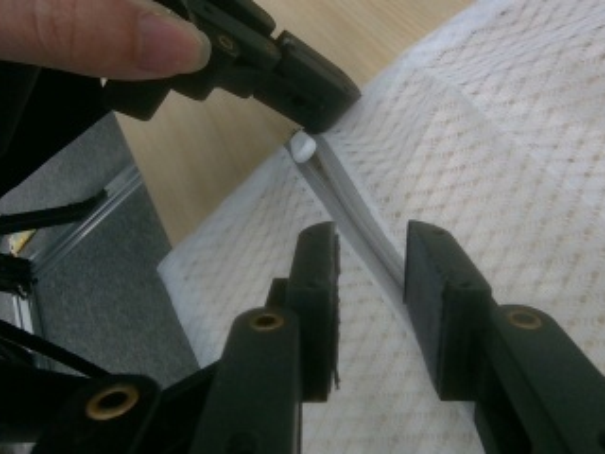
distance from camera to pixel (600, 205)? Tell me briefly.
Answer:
Around 12.7 centimetres.
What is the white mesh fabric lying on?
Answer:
a light wooden tabletop
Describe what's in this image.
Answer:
Black gripper jaws are over a white mesh fabric item with a grey zipper on a wooden surface, with a second black gripper and a person's finger at the upper left.
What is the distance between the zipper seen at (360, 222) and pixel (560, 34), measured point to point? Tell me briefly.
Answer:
roughly 10.4 centimetres
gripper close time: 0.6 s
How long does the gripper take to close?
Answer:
The gripper takes 0.6 s to close.
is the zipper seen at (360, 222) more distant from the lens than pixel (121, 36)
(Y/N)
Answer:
Y.
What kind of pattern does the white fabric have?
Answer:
It has a repeating diamond-like mesh pattern.
